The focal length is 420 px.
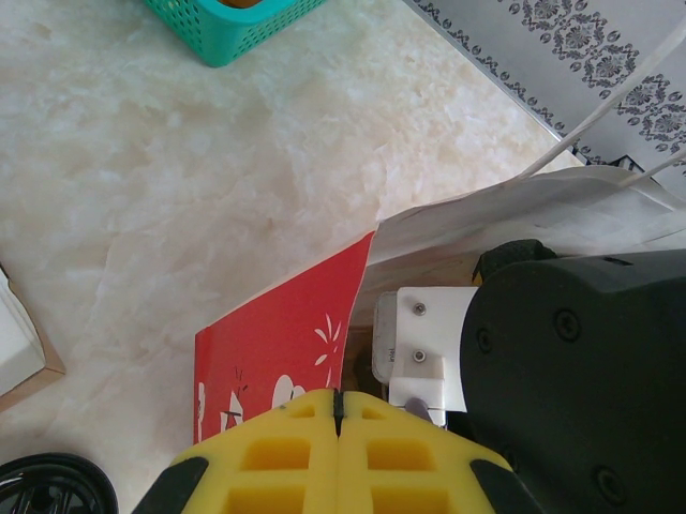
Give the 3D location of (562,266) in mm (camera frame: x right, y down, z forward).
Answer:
(41, 1, 76)

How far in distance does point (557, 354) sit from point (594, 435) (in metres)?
0.014

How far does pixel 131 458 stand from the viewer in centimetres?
29.8

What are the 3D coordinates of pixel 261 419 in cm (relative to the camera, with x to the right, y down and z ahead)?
(-1.4, 2.9, 7.7)

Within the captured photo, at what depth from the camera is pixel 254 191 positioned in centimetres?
39.6

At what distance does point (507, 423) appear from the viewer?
93 mm

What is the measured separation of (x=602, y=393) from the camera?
0.223 ft

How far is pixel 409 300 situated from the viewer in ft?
0.602

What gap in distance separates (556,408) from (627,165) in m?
0.732

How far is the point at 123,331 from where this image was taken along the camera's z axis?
32.0 cm

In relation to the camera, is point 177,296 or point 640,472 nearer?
point 640,472

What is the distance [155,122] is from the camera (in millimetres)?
378

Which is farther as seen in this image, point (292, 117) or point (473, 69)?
point (473, 69)

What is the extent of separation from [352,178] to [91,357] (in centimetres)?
28.5

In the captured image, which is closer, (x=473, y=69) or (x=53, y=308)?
(x=53, y=308)

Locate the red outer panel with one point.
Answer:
[279,363]

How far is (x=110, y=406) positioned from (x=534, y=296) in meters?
0.315

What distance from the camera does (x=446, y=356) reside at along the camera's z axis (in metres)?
0.174
